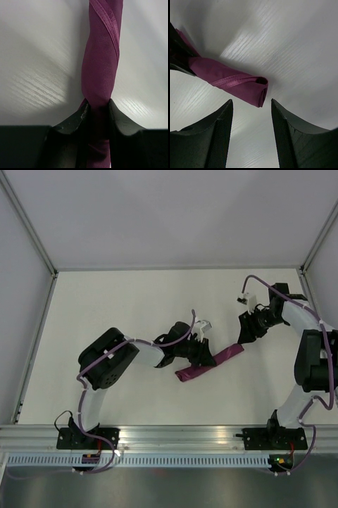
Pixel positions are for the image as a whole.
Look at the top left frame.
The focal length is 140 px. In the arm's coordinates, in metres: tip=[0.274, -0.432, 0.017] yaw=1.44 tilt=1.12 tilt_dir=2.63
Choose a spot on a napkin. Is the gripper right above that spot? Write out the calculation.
Napkin: pixel (100, 63)
Where the gripper would land: (91, 101)
Error right in the image: about -0.009 m (measured in the arm's xy plane; from this camera angle, the point appears right of the landing spot)
Error up in the image: about 0.038 m
Image right, in the arm's axes = (cos(yaw), sin(yaw)) = (cos(1.44), sin(1.44)) = (0.130, 0.991)
Image up, in the arm's axes = (-sin(yaw), cos(yaw)) = (-0.991, 0.130)
Move = error right * image right + error up * image up = -0.009 * (0.130, 0.991) + 0.038 * (-0.991, 0.130) = (-0.039, -0.004) m
New position = tip + move = (0.274, -0.432) + (-0.039, -0.004) = (0.235, -0.436) m
Distance to move = sqrt((-0.039)^2 + (-0.004)^2) = 0.039 m
Lined up (within 0.02 m)? 0.039 >= 0.02, so no
